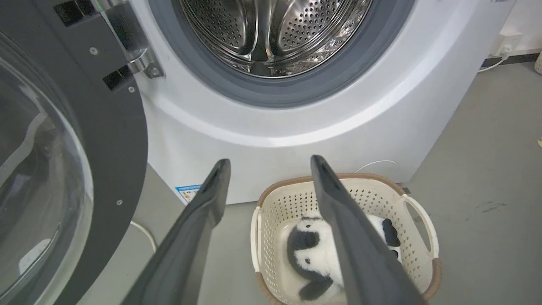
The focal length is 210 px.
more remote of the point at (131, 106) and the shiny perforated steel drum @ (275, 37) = shiny perforated steel drum @ (275, 37)
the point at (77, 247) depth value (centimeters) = 18.1
